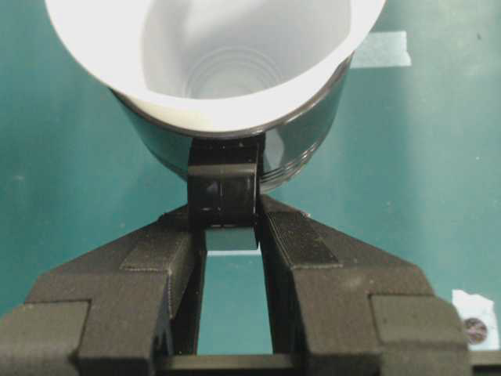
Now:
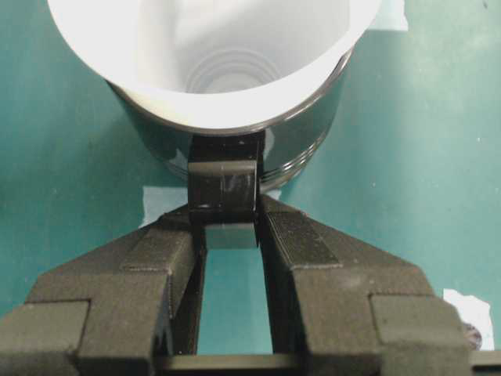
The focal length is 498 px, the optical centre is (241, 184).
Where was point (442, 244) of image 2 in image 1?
[449, 251]
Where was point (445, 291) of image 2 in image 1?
[453, 291]
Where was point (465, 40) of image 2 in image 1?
[462, 69]
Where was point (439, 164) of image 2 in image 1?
[443, 181]
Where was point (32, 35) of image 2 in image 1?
[89, 93]
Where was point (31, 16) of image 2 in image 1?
[87, 76]
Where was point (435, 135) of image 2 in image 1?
[439, 157]
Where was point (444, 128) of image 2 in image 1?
[446, 150]
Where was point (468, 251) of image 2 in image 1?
[472, 256]
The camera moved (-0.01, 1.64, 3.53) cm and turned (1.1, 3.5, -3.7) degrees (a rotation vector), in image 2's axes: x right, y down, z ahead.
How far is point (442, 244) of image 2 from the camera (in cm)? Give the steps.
Match in image 1: (449, 251)
Lens distortion: small
With the camera's turn undone = (449, 251) rotated by (-1.1, -3.5, 3.7) degrees = (410, 271)
Shift in x = 410 - 442 = -32 px
Pixels from centre = 410 - 241 = 169 px
Depth = (focal length * move right - pixels from centre * move ahead) / shift = (498 * (-0.01) - 169 * 3.53) / (-32) = (-4.98 - 596.57) / (-32) = -601.55 / (-32) = 18.8 cm
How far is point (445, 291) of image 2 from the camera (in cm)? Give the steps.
Match in image 1: (453, 291)
Lens distortion: small
With the camera's turn undone = (453, 291) rotated by (-1.1, -3.5, 3.7) degrees = (411, 311)
Shift in x = 411 - 445 = -34 px
Pixels from centre = 411 - 241 = 170 px
Depth = (focal length * move right - pixels from centre * move ahead) / shift = (498 * (-0.01) - 170 * 3.53) / (-34) = (-4.98 - 600.1) / (-34) = -605.08 / (-34) = 17.8 cm
